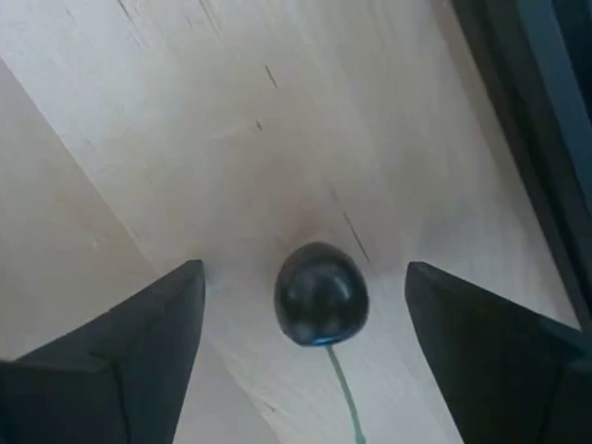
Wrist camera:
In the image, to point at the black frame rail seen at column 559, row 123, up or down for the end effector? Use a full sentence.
For the jaws to point directly at the black frame rail seen at column 559, row 123, the camera frame direction is up.
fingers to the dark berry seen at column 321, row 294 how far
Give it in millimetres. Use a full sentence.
Distance from the claw tips to the dark berry seen at column 321, row 294 is estimated at 11 mm.
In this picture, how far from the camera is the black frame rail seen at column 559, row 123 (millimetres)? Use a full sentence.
Judging by eye, the black frame rail seen at column 559, row 123 is 88 mm from the camera.
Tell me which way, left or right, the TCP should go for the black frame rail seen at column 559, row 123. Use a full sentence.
Relative to my fingers, the black frame rail seen at column 559, row 123 is on my right.
